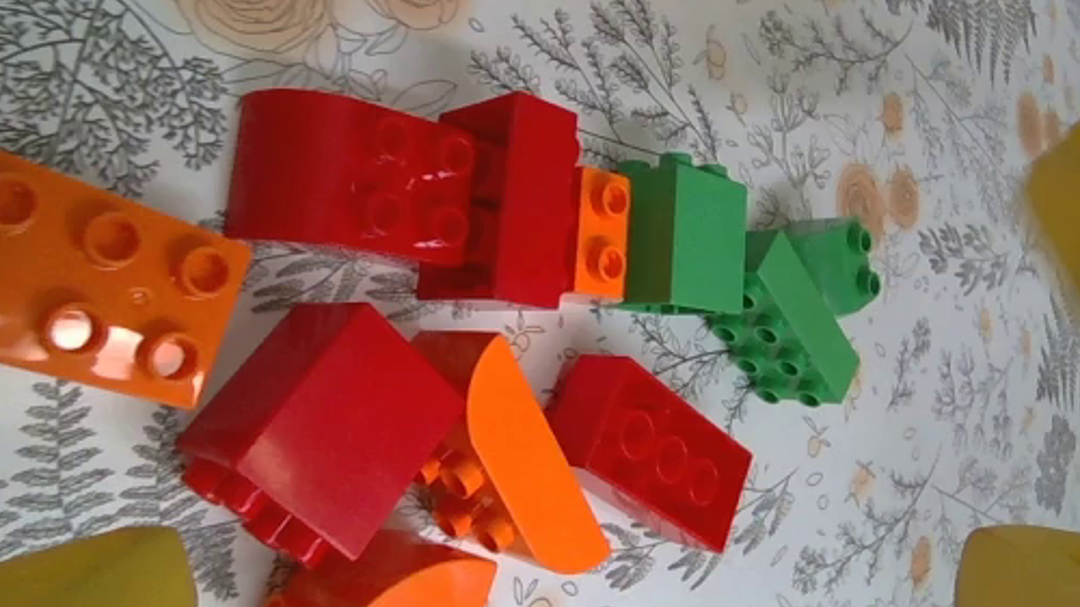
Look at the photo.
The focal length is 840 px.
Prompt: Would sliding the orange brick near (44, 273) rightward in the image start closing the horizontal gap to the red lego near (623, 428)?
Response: Yes.

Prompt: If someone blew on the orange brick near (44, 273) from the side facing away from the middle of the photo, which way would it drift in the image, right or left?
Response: Right.

